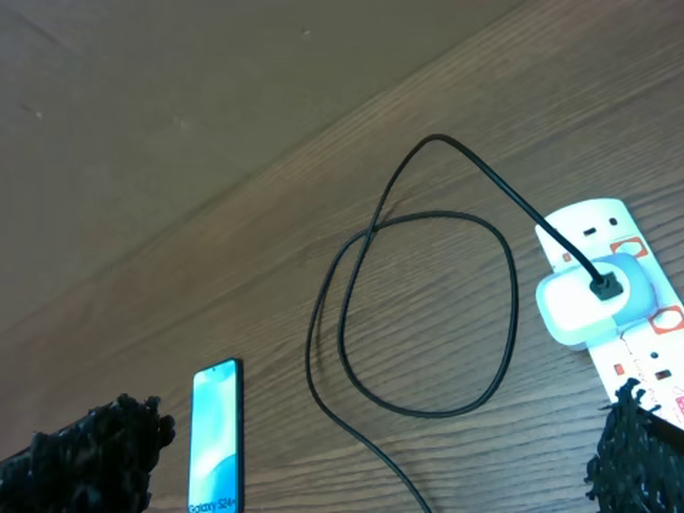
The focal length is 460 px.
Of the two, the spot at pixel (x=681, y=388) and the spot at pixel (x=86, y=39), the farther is the spot at pixel (x=86, y=39).
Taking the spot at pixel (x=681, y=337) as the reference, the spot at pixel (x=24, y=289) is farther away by 0.594 metres.
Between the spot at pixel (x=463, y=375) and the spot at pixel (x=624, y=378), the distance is 0.126 metres.
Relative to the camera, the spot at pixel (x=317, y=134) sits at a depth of 0.603 metres.
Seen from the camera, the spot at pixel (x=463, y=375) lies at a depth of 0.375 metres.
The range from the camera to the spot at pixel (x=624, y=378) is 0.281 metres.
